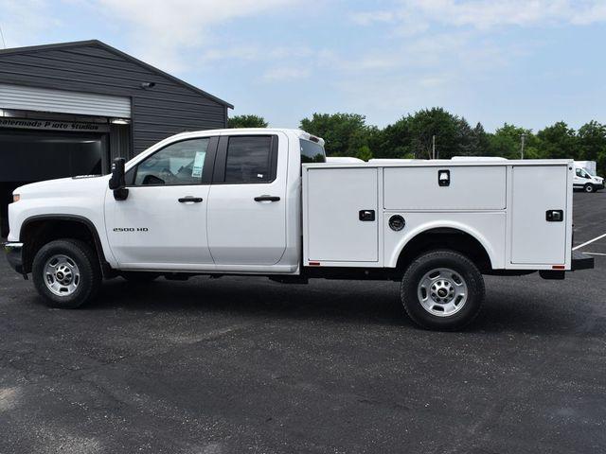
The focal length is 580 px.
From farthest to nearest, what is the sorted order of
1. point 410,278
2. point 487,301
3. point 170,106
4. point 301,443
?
point 170,106 > point 487,301 > point 410,278 > point 301,443

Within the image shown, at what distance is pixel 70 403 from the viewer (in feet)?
13.0

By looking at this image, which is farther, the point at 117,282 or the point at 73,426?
the point at 117,282

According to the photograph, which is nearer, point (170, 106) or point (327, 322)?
point (327, 322)

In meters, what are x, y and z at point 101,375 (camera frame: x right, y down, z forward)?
(-1.56, 1.16, 4.50)

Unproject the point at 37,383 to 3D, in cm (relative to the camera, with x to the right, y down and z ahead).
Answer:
(-198, 117, 434)

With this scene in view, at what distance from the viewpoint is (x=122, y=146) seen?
17.3 metres

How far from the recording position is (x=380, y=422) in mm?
3668

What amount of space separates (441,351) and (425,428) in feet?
5.43

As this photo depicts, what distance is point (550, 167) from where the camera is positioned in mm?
5355

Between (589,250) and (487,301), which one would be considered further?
(589,250)

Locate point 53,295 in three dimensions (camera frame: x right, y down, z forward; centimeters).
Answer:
(-289, 79, 673)

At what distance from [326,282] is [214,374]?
13.6ft

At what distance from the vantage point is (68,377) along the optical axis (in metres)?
4.46

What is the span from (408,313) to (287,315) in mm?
1414

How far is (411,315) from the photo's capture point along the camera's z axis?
578 cm

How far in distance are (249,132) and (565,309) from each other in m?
4.18

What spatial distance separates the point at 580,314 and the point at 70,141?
16.3 m

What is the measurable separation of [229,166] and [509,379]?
3.49 metres

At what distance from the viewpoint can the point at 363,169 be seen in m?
5.73

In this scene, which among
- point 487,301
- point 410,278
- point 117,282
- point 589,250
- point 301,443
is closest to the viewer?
point 301,443

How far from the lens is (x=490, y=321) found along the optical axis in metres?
6.25

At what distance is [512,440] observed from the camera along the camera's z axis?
342 centimetres
